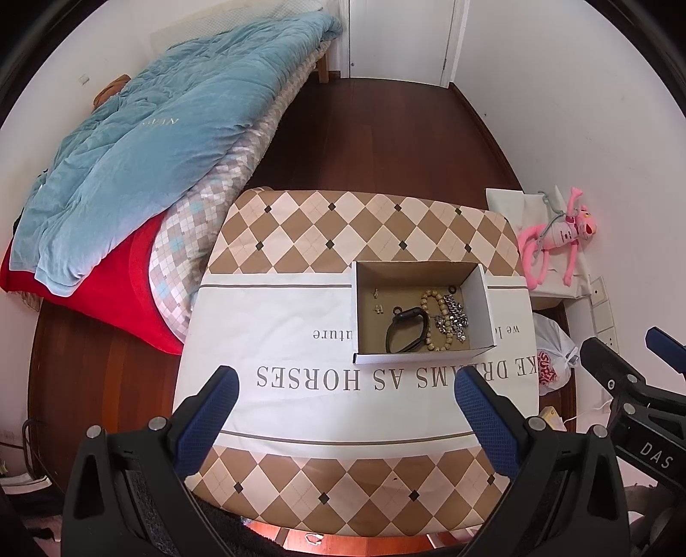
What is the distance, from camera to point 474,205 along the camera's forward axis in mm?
1095

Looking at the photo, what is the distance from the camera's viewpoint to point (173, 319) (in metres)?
0.427

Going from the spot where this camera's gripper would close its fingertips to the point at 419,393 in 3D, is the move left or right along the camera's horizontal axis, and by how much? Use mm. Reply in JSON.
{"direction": "right", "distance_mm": 104}

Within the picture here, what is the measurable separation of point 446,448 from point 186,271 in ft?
1.699

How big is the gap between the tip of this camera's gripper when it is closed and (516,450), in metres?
0.092

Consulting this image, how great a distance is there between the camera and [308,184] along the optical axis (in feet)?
3.709

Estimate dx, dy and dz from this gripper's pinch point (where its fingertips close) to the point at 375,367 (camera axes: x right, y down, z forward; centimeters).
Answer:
(4.2, 7.2, 22.2)

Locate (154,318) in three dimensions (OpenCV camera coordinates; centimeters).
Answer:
(-38.9, 5.7, 43.3)

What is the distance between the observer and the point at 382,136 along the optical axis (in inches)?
51.26

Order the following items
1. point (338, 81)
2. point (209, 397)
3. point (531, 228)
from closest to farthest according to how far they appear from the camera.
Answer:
point (209, 397)
point (531, 228)
point (338, 81)

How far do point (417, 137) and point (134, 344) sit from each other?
1776mm

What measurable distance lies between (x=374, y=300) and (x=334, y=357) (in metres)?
0.102

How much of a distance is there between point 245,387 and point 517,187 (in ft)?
4.719

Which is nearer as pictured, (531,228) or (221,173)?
(221,173)

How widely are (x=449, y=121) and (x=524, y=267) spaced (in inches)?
53.31

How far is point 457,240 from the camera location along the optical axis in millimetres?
441

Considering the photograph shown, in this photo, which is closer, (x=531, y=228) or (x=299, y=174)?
(x=531, y=228)

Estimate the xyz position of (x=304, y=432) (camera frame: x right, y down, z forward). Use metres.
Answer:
(-0.055, 0.191, 0.315)

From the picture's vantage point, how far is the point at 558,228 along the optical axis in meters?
0.664

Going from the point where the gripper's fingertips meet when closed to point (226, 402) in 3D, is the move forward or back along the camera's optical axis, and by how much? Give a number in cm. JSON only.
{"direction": "back", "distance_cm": 3.6}

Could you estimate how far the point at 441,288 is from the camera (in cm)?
39.9

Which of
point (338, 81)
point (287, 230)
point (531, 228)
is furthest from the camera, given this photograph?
point (338, 81)

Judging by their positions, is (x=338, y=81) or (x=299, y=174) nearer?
(x=299, y=174)

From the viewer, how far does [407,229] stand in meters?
0.449

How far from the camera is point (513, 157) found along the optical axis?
41.76 inches

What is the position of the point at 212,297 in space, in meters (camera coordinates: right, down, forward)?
(-0.220, 0.012, 0.397)

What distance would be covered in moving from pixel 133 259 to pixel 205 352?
0.768 feet
